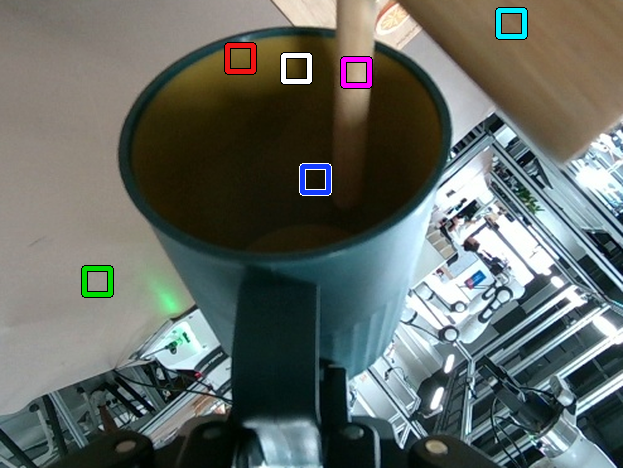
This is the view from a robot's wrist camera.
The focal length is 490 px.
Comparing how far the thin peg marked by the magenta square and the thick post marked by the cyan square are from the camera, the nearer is the thick post.
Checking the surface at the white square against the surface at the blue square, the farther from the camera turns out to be the surface at the blue square.
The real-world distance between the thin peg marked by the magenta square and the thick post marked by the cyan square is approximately 52mm.
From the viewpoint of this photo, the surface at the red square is 138mm away.
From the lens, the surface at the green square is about 718mm away.
